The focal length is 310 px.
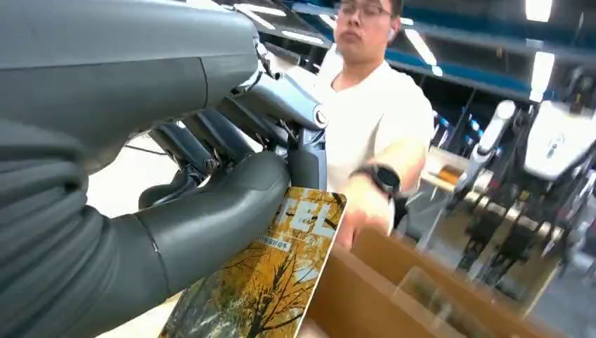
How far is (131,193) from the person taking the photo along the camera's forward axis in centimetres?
36.7

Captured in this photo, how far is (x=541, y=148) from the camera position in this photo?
1.635 metres

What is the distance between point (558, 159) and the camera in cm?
161.5

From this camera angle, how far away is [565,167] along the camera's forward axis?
63.13 inches

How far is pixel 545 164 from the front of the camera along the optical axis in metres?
1.632
